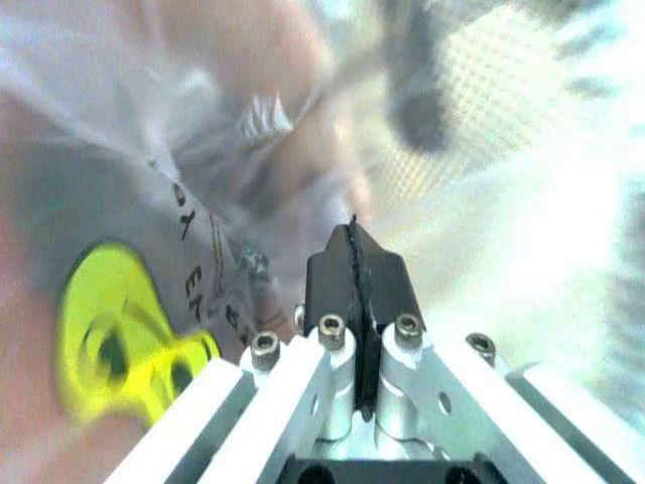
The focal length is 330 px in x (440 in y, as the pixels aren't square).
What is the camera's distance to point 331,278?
11.3 centimetres

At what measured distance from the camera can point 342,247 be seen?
0.417 ft
